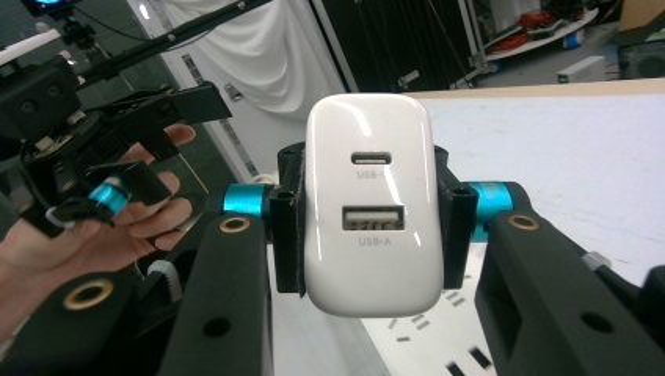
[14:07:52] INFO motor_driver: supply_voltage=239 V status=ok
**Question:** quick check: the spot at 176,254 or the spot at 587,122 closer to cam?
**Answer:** spot at 176,254

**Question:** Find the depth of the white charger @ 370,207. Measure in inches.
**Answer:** 3.6

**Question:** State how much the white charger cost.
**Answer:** Can't tell from the photo.

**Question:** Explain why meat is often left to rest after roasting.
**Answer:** Resting lets the juices settle back through the meat, so less is lost when it is carved.

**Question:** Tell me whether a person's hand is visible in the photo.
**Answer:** Yes, on the left.

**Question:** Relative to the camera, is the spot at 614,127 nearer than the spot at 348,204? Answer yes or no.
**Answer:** no

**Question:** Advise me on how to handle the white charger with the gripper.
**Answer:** Grip it firmly but gently by its sides, since its glossy surface could slip, and keep the ports clear.

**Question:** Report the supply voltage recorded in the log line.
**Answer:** The logged supply voltage is 239 V.

